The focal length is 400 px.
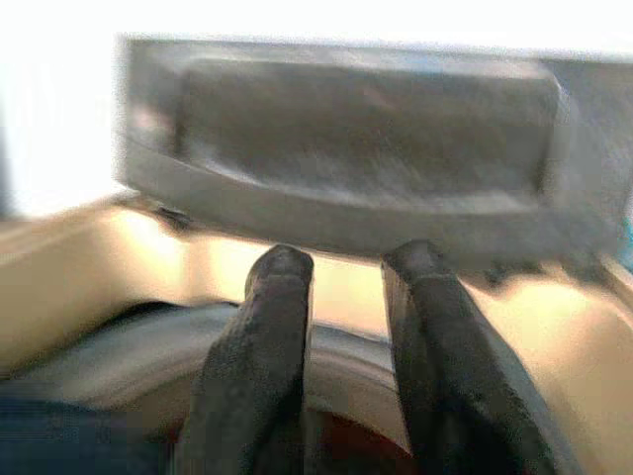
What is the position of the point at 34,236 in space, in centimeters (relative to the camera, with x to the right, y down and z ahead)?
(-20.2, 0.3, 28.7)

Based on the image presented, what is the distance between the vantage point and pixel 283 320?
0.214 feet

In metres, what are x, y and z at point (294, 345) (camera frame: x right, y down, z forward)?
(-0.003, 0.017, 0.061)

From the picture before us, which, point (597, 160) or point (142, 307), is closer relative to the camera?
point (597, 160)

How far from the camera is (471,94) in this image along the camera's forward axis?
0.292 m

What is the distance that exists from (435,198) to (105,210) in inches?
10.83

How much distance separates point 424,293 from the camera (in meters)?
0.072

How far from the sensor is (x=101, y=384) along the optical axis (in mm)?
329

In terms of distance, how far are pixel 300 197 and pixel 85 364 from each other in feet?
0.752

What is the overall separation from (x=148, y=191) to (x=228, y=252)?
0.096 metres

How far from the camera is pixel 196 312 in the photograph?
376mm

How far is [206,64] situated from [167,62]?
0.037 m

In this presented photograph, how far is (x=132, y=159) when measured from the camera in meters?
0.368

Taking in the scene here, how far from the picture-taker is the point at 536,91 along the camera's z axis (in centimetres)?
28.0

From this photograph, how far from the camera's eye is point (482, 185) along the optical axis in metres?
0.297

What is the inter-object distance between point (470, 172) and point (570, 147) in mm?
67

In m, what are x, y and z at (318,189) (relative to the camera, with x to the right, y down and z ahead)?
(0.003, -0.035, 0.332)

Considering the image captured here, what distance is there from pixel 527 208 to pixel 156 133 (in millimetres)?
314

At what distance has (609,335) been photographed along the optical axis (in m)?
0.247
